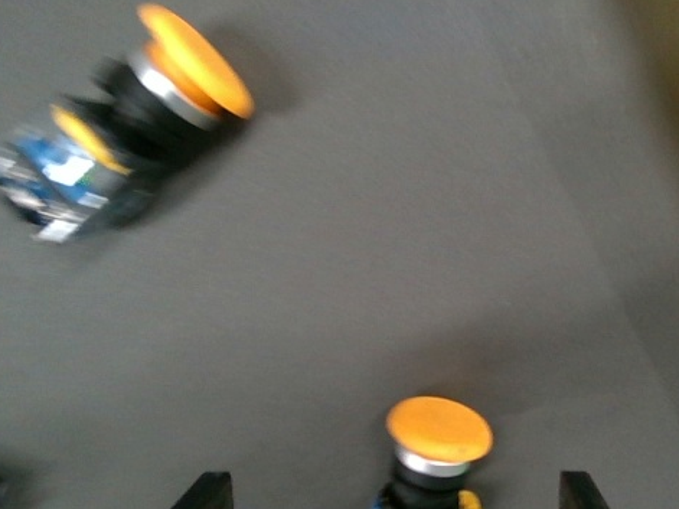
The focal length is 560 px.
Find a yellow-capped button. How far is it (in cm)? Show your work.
Position in the image: (438, 428)
Opposite edges: (389, 417), (492, 442)
Size in the image = √((492 - 389)² + (442 - 417)²) = 106 px
Real size ≈ 4.0 cm
Distance = focal length · real size / size in the image = 560 · 4.0 / 106 = 21.1 cm
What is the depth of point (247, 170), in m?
0.205
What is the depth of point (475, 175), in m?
0.209
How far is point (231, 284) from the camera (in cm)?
21.4
